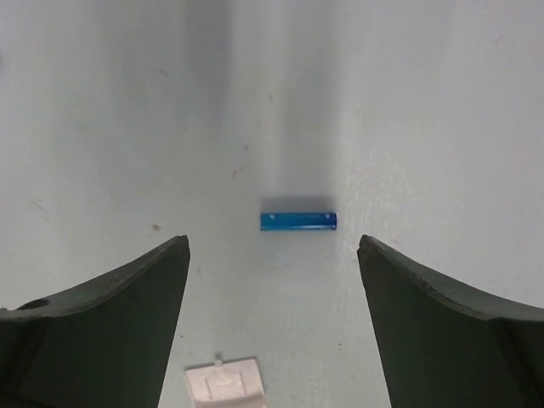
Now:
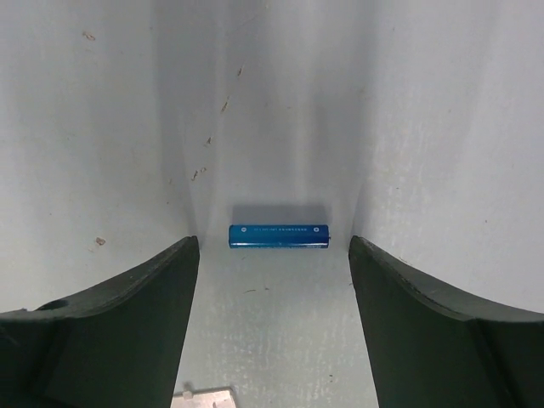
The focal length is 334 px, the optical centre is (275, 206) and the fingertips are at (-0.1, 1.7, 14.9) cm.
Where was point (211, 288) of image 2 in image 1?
[242, 266]
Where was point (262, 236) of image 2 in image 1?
[286, 221]
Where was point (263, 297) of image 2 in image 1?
[284, 273]
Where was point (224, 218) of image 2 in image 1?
[255, 207]
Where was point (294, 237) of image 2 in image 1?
[310, 222]
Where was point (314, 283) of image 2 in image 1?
[325, 261]
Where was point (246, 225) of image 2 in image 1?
[273, 213]
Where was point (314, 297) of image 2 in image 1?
[325, 274]
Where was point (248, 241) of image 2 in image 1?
[275, 225]
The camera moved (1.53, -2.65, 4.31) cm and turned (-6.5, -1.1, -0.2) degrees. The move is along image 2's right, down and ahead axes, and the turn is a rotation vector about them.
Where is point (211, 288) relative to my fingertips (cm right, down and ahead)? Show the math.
In image 1: (242, 266)
Lens distortion: small
Without the rotation = (242, 266) rotated by (6.5, 1.1, 0.2) degrees = (249, 227)
Disparity in y = 227 − 288 = -61 px
Pixels from centre = 227 − 206 = 21 px
Depth = (focal length × move down − pixels from centre × move ahead) / disparity = (334 × (-2.65) − 21 × 4.31) / (-61) = (-885.1 − 90.51) / (-61) = -975.61 / (-61) = 16.0 cm
Right of the camera = (x − centre x) × depth / focal length = (211 − 275) × 16.0 / 334 = -3.1 cm
Down from the camera = (y − centre y) × depth / focal length = (288 − 206) × 16.0 / 334 = 3.9 cm
Offset = (right, down, depth) − fingertips = (-3.1, 3.9, 16.0) − (-0.1, 1.7, 14.9) = (-3.0, 2.2, 1.1) cm
Between the fingers? no
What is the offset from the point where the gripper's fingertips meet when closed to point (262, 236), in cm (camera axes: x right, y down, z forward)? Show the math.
In image 1: (286, 221)
Lens distortion: small
Without the rotation = (286, 221) rotated by (6.5, 1.1, 0.2) degrees = (292, 183)
Disparity in y = 183 − 236 = -53 px
Pixels from centre = 183 − 206 = -23 px
Depth = (focal length × move down − pixels from centre × move ahead) / disparity = (334 × (-2.65) − (-23) × 4.31) / (-53) = (-885.1 − (-99.13)) / (-53) = -785.97 / (-53) = 14.8 cm
Right of the camera = (x − centre x) × depth / focal length = (262 − 275) × 14.8 / 334 = -0.6 cm
Down from the camera = (y − centre y) × depth / focal length = (236 − 206) × 14.8 / 334 = 1.3 cm
Offset = (right, down, depth) − fingertips = (-0.6, 1.3, 14.8) − (-0.1, 1.7, 14.9) = (-0.5, -0.4, -0.1) cm
Between the fingers? yes
